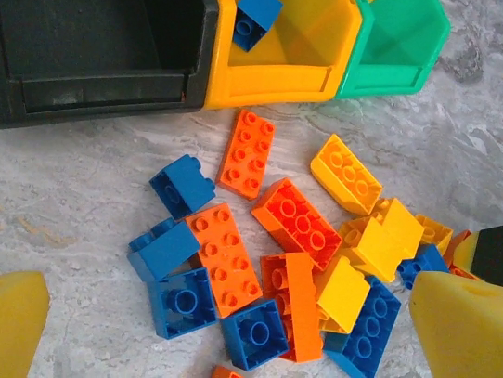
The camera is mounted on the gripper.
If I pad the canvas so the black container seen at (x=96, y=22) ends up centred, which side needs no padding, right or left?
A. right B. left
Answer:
A. right
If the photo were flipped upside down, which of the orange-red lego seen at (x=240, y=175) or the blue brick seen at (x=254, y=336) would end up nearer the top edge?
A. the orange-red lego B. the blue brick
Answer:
B. the blue brick
